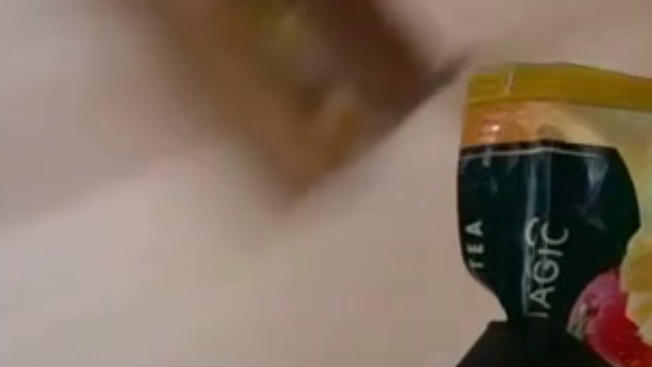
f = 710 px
Query: What depth does the camera see pixel (605, 220) at? No need to be exact.
Result: 10 cm
Query: Which is the more distant of pixel (122, 16) and pixel (14, 326)?
Result: Pixel (122, 16)
Query: I'm checking: pixel (114, 250) further than 10 cm from the camera?
Result: Yep
